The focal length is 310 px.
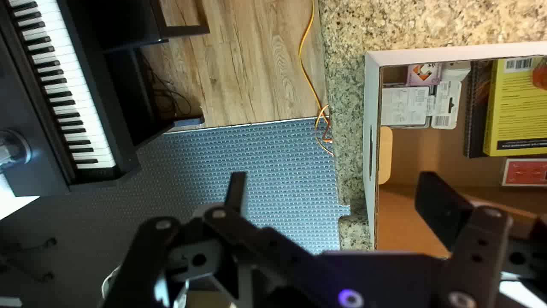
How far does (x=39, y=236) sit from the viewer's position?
7.714ft

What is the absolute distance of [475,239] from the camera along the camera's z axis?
0.093 m

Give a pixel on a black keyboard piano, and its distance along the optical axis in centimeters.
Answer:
(72, 94), 99.2 centimeters

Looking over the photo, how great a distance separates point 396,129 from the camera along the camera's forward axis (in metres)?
0.699

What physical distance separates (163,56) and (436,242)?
1.550 metres

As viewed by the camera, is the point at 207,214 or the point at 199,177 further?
the point at 199,177

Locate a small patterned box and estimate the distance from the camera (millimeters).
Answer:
(423, 73), 593 millimeters

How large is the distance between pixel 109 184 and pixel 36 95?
0.354 metres

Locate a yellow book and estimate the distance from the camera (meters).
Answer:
(512, 115), 0.609 meters

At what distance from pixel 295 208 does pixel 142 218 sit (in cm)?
104.0

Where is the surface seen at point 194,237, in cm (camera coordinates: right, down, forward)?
(-2.9, 2.9, 11.1)

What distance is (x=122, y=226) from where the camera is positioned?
7.055 ft

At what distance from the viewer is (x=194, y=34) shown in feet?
4.527

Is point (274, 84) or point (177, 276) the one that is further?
point (274, 84)

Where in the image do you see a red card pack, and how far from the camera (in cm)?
[524, 172], 66.7 cm

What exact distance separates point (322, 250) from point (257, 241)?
1938 millimetres

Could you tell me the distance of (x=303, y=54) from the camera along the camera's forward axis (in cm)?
150.9

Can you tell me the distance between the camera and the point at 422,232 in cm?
57.9

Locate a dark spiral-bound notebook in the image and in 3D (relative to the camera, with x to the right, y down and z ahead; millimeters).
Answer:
(475, 111), at (412, -90, 646)

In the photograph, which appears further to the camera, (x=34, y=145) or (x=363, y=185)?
(x=34, y=145)

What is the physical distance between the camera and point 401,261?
0.093m

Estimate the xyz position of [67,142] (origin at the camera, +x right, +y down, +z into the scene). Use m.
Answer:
(-0.709, -0.041, 1.066)

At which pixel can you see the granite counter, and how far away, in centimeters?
[427,21], 61.6 centimeters
